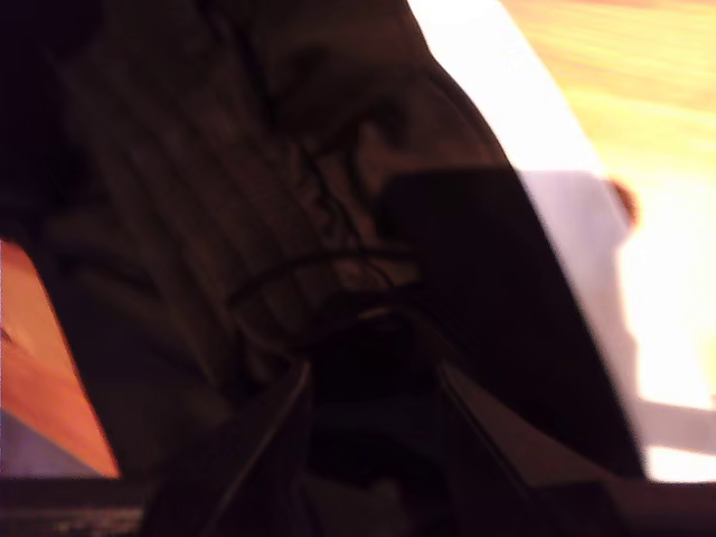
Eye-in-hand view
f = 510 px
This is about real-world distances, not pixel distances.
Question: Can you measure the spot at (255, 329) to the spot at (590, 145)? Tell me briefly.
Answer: Roughly 16.0 centimetres in a straight line.

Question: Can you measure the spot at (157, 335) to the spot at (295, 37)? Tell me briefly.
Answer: Roughly 15.9 centimetres in a straight line.

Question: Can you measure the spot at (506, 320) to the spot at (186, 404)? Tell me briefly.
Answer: Roughly 16.2 centimetres in a straight line.

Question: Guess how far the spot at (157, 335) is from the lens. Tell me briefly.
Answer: 26.0 centimetres, roughly.

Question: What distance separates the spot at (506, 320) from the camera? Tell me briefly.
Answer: I'd estimate 19.6 centimetres.

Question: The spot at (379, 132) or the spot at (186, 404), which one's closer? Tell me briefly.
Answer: Closer: the spot at (379, 132)

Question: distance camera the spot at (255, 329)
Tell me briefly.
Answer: Estimated at 23.6 centimetres.

